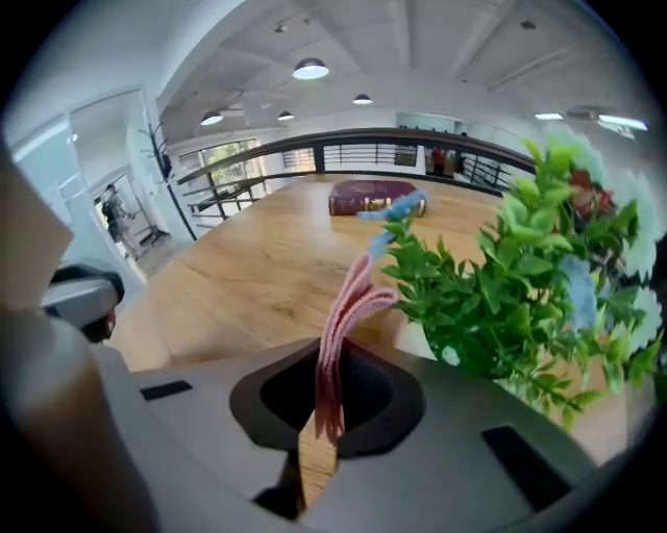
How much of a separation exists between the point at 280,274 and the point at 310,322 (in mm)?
92

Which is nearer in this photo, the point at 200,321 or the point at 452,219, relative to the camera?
the point at 200,321

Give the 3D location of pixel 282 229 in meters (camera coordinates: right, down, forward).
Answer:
(-0.109, -0.072, 0.326)

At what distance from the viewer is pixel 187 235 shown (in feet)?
5.304

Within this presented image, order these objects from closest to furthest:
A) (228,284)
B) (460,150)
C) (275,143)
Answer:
(228,284) < (460,150) < (275,143)

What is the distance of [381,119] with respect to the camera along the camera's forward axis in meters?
3.893

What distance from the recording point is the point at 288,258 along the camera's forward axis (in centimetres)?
25.0

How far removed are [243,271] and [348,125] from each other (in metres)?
5.963

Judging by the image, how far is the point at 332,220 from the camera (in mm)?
338

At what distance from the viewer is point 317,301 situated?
0.185m

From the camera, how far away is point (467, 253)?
0.746 feet

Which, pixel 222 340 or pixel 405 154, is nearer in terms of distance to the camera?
pixel 222 340

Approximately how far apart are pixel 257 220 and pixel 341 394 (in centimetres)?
40.3

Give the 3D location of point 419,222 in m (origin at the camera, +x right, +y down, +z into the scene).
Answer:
(0.184, -0.088, 0.312)

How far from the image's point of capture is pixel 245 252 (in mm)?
276

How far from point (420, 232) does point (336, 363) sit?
0.280 m

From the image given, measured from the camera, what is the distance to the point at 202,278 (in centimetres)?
23.0
